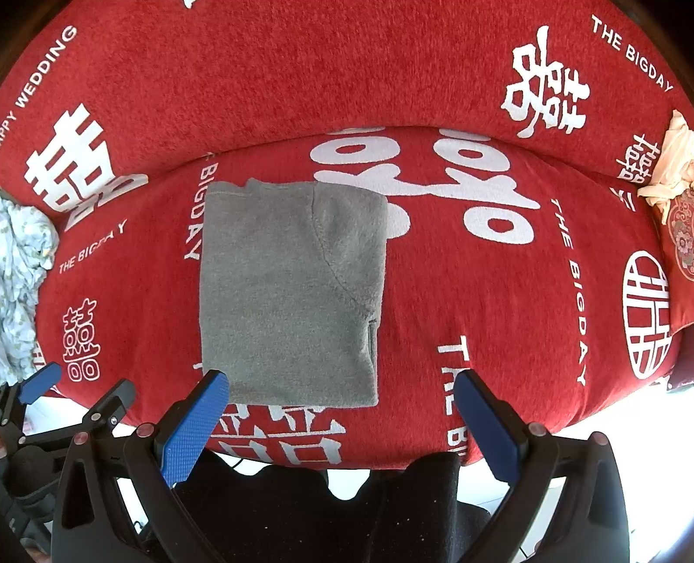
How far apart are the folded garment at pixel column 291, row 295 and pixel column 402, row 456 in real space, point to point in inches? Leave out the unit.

10.0

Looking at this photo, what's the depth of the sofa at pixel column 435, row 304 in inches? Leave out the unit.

12.1

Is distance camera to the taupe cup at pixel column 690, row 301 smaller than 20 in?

Not in the image.

